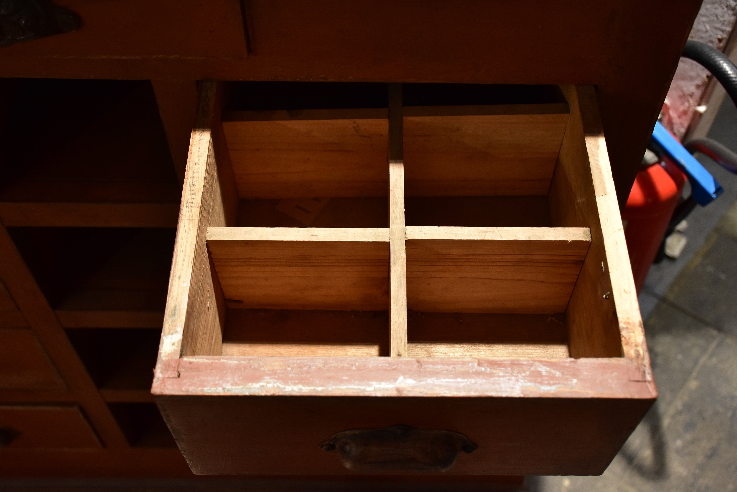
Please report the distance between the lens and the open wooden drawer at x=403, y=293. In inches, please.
23.6 inches
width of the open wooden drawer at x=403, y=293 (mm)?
350 millimetres
